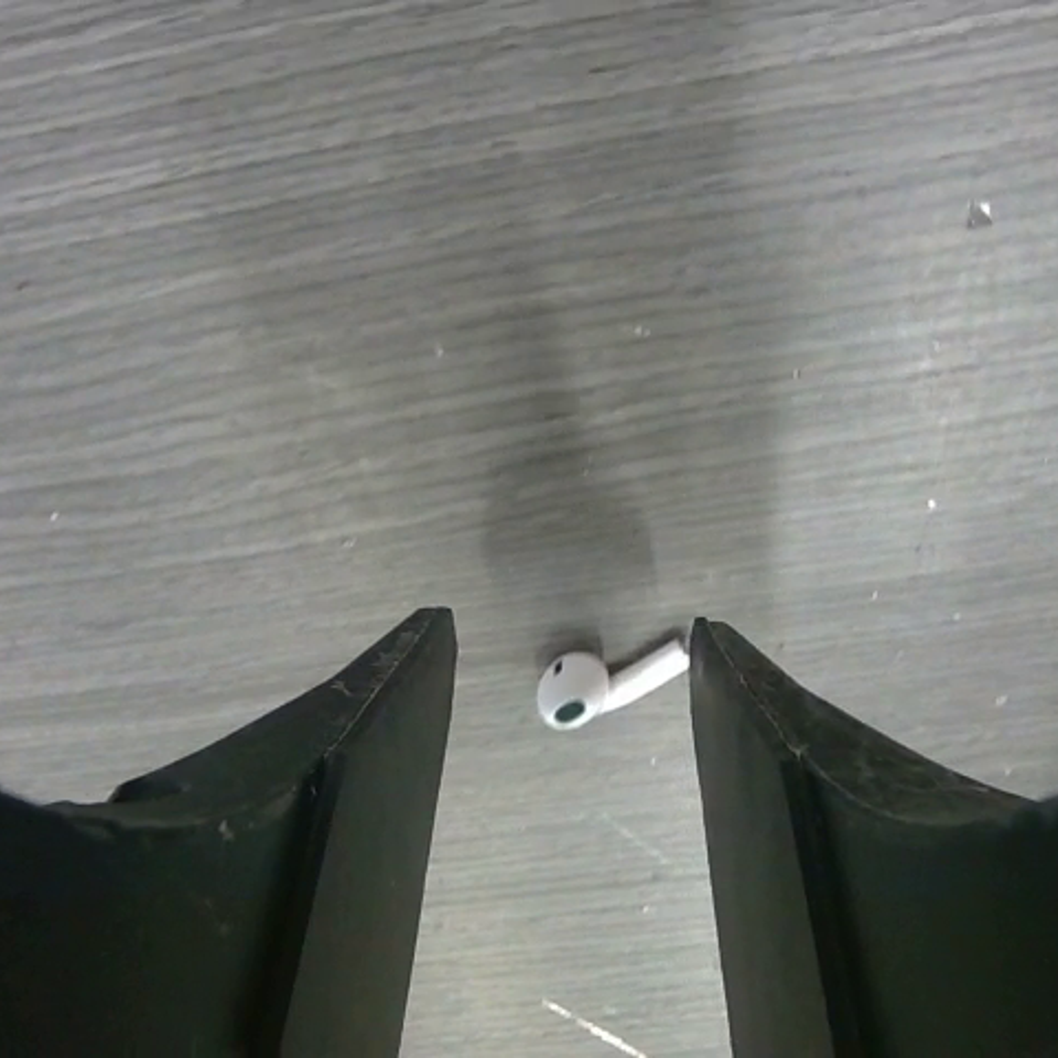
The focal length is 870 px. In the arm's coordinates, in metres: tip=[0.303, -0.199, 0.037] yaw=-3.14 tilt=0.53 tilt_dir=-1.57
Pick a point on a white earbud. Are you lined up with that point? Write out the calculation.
White earbud: at (576, 693)
Going straight down, the gripper lands at: (568, 578)
Offset right in the image ≈ 0.002 m
Offset up in the image ≈ -0.024 m
Image right, in the arm's axes = (cos(yaw), sin(yaw)) = (cos(-3.14), sin(-3.14)) = (-1.000, -0.002)
Image up, in the arm's axes = (-sin(yaw), cos(yaw)) = (0.002, -1.000)
Move = offset right × image right + offset up × image up = 0.002 × (-1.000, -0.002) + (-0.024) × (0.002, -1.000) = (-0.002, 0.024) m
New position = tip + move = (0.303, -0.199) + (-0.002, 0.024) = (0.301, -0.175) m
Length of the move = √((-0.002)² + 0.024²) = 0.024 m
Lined up (within 0.02 m)? 0.024 ≥ 0.02, so no
